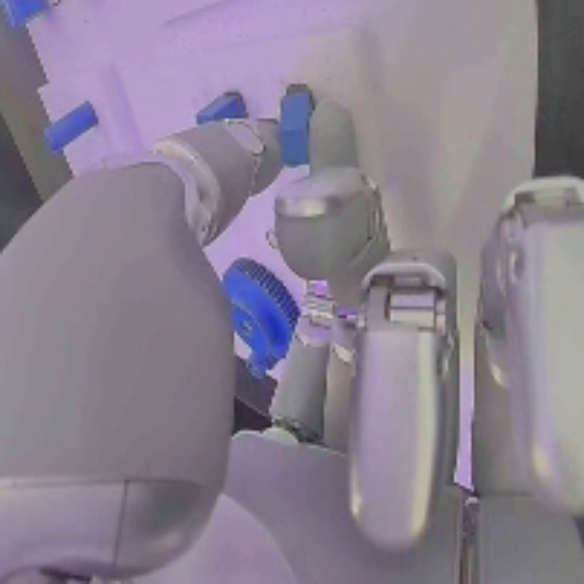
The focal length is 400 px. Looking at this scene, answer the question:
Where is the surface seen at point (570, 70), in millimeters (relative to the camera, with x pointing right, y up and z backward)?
(76, 44, -84)

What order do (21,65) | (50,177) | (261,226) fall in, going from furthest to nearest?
(50,177)
(21,65)
(261,226)

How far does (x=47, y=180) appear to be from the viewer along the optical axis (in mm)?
526

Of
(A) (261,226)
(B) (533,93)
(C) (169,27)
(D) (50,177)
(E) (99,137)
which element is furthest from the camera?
(D) (50,177)

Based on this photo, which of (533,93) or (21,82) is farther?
(21,82)

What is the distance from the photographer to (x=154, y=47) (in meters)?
0.174

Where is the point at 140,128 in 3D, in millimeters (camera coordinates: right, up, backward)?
(-97, 82, -228)

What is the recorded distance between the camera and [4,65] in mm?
391

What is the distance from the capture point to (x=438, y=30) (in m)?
0.096

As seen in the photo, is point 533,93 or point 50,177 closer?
point 533,93

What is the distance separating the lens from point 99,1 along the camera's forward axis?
18.1 centimetres

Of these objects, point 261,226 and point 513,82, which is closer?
point 513,82

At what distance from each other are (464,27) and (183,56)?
12.5 cm

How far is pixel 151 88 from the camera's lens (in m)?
0.195

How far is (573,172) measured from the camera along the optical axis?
9.8 centimetres

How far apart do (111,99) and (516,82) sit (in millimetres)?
225

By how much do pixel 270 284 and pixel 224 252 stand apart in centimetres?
4.6

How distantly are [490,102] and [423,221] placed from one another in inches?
1.79

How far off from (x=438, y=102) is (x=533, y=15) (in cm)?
3.6

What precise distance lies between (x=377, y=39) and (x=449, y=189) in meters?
0.046

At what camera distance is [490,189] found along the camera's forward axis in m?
0.114

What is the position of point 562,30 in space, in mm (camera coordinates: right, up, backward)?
(72, 51, -80)

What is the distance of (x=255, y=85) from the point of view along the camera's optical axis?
14.0 centimetres
